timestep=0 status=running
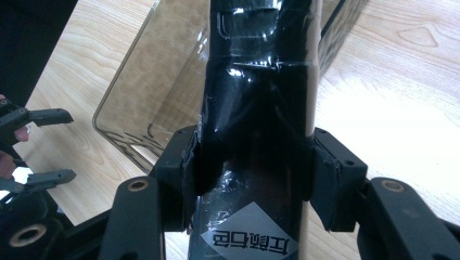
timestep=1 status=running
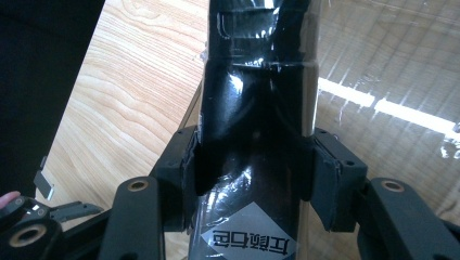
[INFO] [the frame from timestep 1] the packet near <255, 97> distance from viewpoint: 73 mm
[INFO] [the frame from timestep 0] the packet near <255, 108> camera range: 74 mm
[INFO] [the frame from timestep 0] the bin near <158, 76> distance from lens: 264 mm
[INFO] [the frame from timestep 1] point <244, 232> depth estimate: 75 mm
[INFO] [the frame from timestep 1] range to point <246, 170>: 76 mm
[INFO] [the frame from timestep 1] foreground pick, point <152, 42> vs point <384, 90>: point <384, 90>
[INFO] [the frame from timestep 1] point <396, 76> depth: 160 mm
